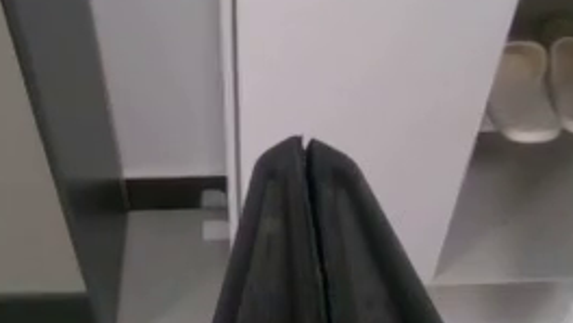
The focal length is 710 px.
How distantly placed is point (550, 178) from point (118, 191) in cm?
64.2

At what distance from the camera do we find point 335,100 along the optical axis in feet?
2.261

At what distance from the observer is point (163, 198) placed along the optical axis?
117.0cm

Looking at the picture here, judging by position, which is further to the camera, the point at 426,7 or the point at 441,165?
the point at 441,165

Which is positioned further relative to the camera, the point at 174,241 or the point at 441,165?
the point at 174,241

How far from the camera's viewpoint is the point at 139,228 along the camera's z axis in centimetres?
114.6

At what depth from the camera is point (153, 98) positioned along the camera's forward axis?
3.384ft

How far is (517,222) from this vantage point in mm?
1010

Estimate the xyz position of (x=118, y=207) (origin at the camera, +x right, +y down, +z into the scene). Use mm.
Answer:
(-259, 70, 1079)

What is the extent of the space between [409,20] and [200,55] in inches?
16.35

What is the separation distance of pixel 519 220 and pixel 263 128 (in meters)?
0.476

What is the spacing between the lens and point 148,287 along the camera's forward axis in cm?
107.5

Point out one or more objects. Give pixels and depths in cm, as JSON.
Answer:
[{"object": "beige slippers", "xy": [558, 87], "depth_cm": 86.3}]

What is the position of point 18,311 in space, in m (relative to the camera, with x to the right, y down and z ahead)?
(-0.360, 0.201, 0.929)

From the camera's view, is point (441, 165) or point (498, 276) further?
point (498, 276)

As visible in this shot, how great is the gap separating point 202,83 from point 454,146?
1.335 feet

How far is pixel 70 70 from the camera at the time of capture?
78.0 cm

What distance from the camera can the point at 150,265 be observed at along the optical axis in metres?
1.100
